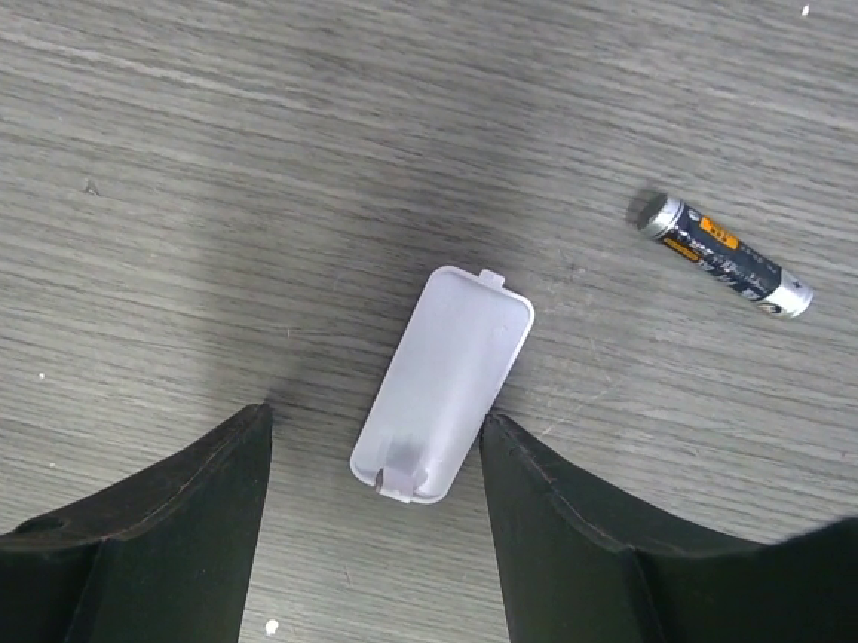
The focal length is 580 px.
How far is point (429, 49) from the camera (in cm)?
12.8
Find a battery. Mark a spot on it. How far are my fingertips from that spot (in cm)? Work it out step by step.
Where the fingertips would meet: pixel (374, 424), depth: about 14.9 cm
Battery: pixel (668, 220), depth: about 12.7 cm
Ahead = object depth - fingertip depth = 12.7 - 14.9 = -2.2 cm
Right of the fingertips: about 6.5 cm
Down from the fingertips: about -4.7 cm
Distance = sqrt(ahead^2 + right^2 + down^2) = sqrt((-2.2)^2 + 6.5^2 + (-4.7)^2) = 8.3 cm
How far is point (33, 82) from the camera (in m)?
0.132
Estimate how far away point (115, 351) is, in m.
0.149
